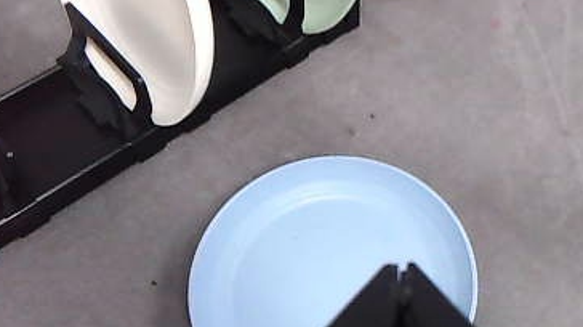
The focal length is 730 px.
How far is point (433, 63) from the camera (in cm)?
65.3
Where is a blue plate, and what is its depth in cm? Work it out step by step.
Pixel: (330, 278)
Edge pixels: (188, 307), (455, 216)
Apparent size = sqrt((455 - 188)^2 + (307 - 216)^2) = 282 px
Physical size: about 20.1 cm
Depth = focal length * physical size / apparent size = 730 * 20.1 / 282 = 52.0 cm
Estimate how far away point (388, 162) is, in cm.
59.3
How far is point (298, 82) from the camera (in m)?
0.632
